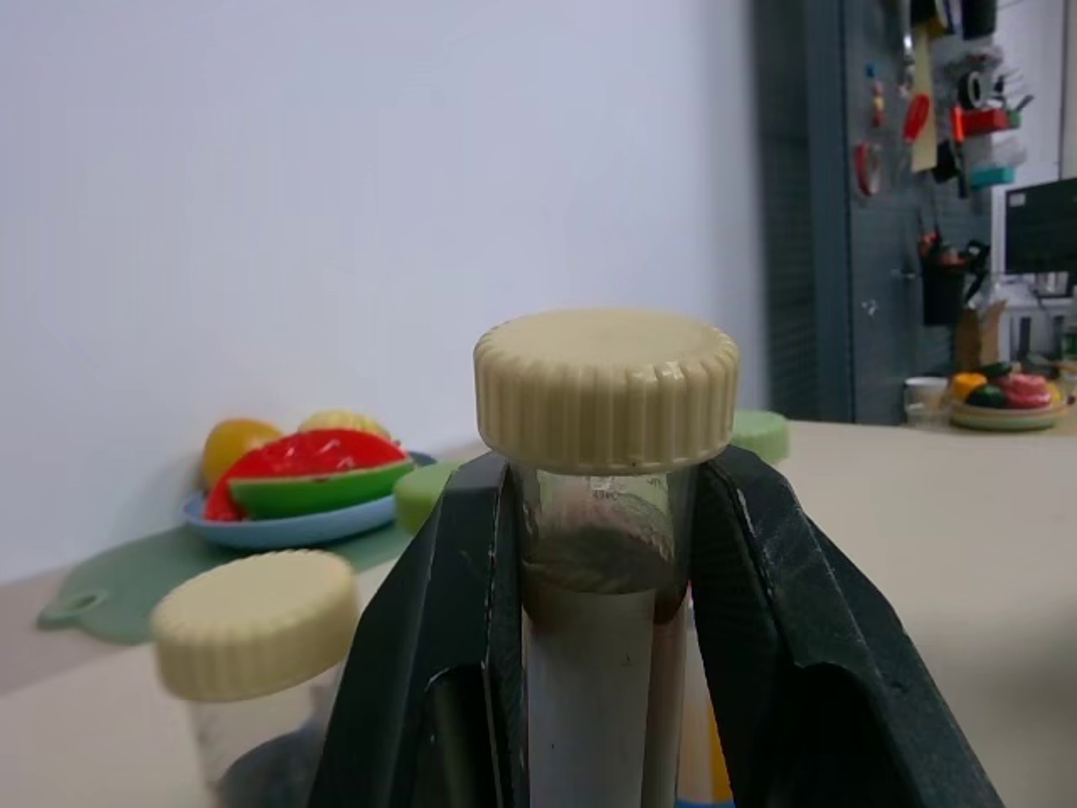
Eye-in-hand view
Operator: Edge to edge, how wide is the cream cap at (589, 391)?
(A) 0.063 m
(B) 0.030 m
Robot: (B) 0.030 m
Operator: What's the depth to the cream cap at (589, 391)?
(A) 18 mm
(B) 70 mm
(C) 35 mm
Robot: (B) 70 mm
